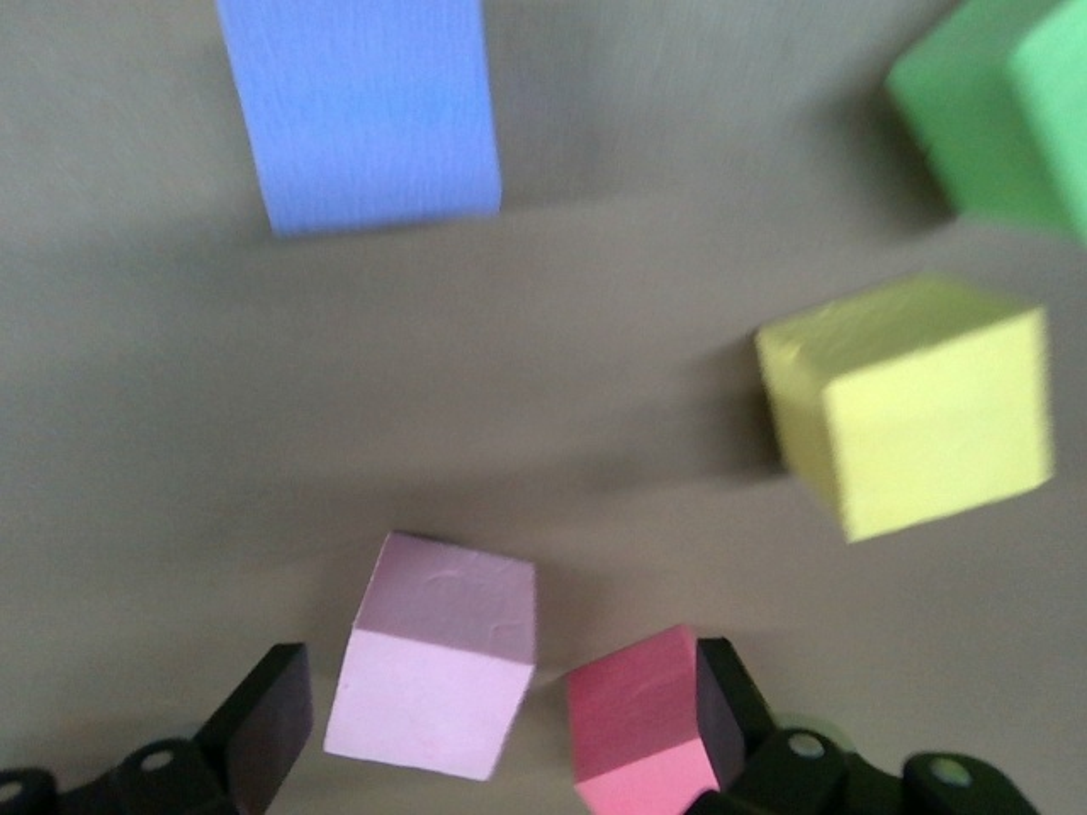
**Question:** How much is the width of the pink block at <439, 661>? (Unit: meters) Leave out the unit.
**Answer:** 0.060

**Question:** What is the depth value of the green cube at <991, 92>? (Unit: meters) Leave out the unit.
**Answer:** 0.170

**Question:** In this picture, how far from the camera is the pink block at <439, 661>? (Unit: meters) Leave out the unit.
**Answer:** 0.217

